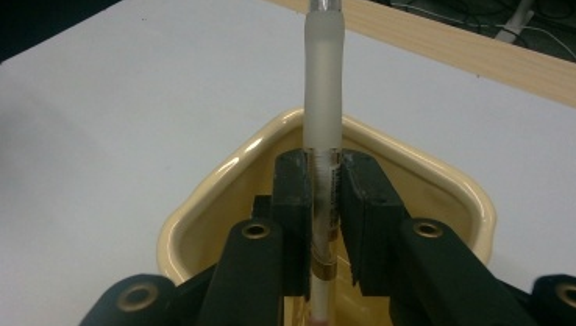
[request] From where the camera sits, does the point at (467, 286) lie nearer than the point at (489, 47)? Write 1 for yes and 0 for no.
[reply] 1
[request] distance from camera to the point at (100, 279)? (Unit: cm)
[reply] 20.9
[request] Tell me the distance between the point at (489, 47) and the point at (305, 248). (Unit: cm)
[reply] 37.0
[request] I'm trying to figure out if the point at (492, 145) or the point at (509, 247) is closer to the camera. Which?
[reply] point at (509, 247)
[request] what depth is the point at (91, 166) at
(Unit: cm)
[reply] 26.4
